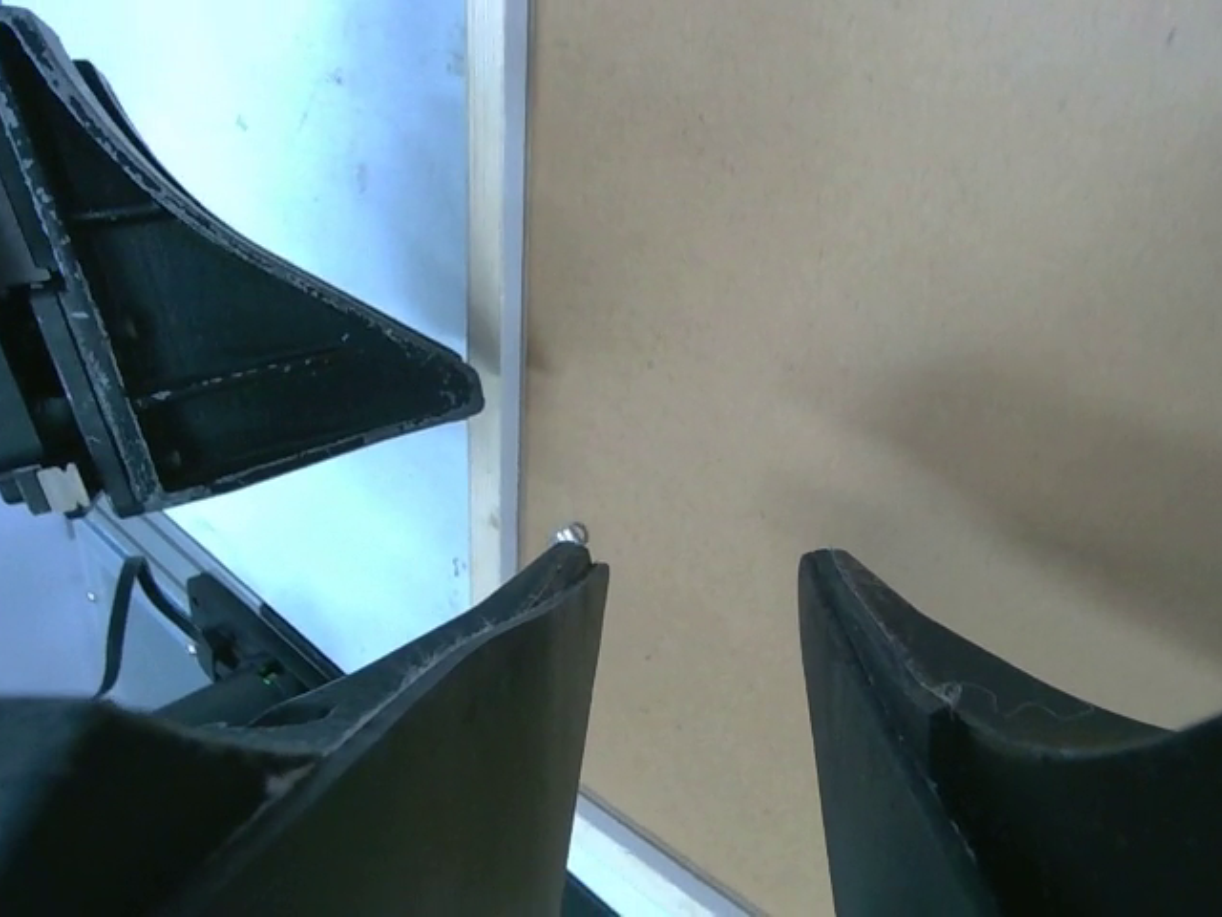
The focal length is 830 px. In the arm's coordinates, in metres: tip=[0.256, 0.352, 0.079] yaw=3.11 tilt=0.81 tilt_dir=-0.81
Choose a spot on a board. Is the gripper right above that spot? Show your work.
Board: pixel (1056, 287)
Where the gripper would land: (845, 471)
Gap right in the image ≈ 0.042 m
Gap up in the image ≈ 0.046 m
Image right, in the arm's axes = (cos(yaw), sin(yaw)) = (cos(3.11), sin(3.11)) = (-1.000, 0.032)
Image up, in the arm's axes = (-sin(yaw), cos(yaw)) = (-0.032, -1.000)
Move = gap right · image right + gap up · image up = 0.042 · (-1.000, 0.032) + 0.046 · (-0.032, -1.000) = (-0.043, -0.045) m
Goal = tip + move = (0.256, 0.352) + (-0.043, -0.045) = (0.213, 0.307) m
Length of the move = √((-0.043)² + (-0.045)²) = 0.062 m
Lined up (within 0.02 m)? 0.062 ≥ 0.02, so no
